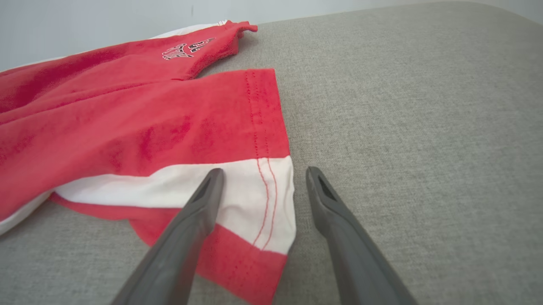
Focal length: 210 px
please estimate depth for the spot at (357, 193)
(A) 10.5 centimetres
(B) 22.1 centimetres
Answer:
A
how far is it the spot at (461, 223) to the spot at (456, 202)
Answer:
1.0 centimetres
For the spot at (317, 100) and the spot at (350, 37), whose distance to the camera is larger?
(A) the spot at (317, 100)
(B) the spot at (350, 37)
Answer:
B
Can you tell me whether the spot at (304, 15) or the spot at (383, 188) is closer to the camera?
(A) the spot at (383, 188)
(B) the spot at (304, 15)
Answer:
A
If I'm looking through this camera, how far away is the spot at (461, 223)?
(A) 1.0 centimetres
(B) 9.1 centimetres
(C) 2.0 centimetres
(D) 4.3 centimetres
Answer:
B
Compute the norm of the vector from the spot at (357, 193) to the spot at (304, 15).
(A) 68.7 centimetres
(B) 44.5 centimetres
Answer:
B
